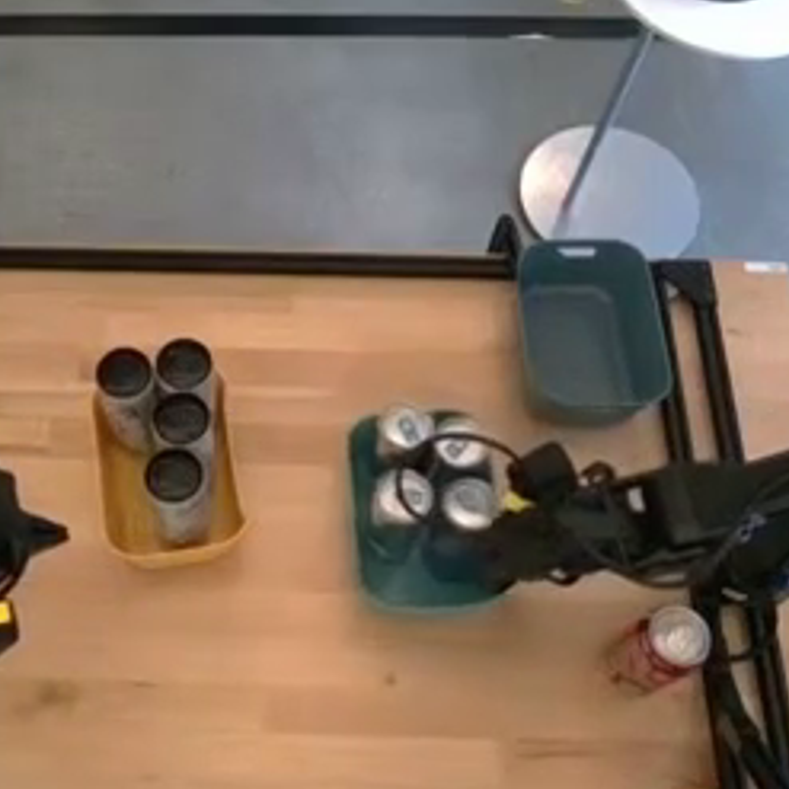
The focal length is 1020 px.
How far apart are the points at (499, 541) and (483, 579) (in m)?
0.038
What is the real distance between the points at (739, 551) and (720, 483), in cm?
17.4
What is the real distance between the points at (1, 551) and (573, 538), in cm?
44.2
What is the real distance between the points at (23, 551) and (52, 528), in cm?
4.2
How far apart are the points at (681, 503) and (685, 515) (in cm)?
1.0
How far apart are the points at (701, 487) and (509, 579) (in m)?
0.202
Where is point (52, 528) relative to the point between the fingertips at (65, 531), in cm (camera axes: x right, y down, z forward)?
-0.7, -0.4, -1.6
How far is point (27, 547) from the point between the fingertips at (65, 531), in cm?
5.2
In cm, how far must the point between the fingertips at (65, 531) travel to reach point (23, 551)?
5.8
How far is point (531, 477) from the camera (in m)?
0.911
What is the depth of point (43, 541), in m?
0.796
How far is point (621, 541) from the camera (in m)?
0.818
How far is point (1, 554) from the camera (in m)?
0.755
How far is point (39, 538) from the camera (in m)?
0.795
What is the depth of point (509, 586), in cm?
92.7
